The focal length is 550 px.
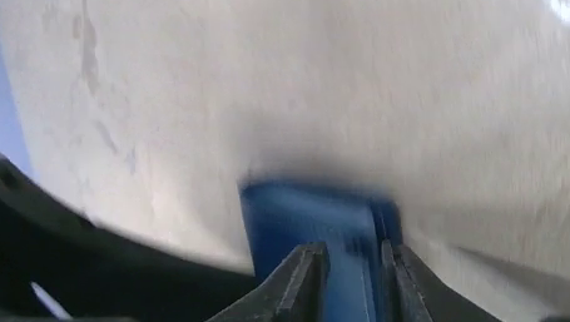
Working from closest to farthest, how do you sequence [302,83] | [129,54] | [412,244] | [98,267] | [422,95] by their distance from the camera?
[422,95], [412,244], [302,83], [98,267], [129,54]

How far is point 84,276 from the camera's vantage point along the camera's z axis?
0.211 m

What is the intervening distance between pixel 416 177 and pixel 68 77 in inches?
13.25

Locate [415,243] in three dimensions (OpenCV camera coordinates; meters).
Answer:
(0.040, 0.025, 0.162)

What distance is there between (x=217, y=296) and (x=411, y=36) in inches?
5.01

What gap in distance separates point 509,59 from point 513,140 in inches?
0.76

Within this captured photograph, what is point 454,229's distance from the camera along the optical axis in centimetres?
14.7

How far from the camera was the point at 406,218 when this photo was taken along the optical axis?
162 millimetres

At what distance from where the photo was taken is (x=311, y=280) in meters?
0.127

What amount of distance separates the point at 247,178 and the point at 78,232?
0.068m

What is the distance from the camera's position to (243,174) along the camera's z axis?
239mm

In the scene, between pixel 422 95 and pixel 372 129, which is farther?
pixel 372 129

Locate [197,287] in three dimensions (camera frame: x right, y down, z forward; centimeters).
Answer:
(-3.2, 4.8, 21.5)

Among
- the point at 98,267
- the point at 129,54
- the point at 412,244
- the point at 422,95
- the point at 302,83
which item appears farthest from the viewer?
the point at 129,54

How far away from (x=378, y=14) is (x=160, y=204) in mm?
223

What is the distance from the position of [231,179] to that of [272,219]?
0.050m

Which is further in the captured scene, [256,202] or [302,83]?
[256,202]

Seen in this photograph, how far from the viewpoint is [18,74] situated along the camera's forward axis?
570 mm

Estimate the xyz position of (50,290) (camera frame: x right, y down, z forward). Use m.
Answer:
(-0.085, 0.047, 0.214)

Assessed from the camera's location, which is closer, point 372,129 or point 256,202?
point 372,129

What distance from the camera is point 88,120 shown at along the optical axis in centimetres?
41.2

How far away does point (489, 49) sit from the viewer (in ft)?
0.397

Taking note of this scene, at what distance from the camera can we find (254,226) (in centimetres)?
21.6
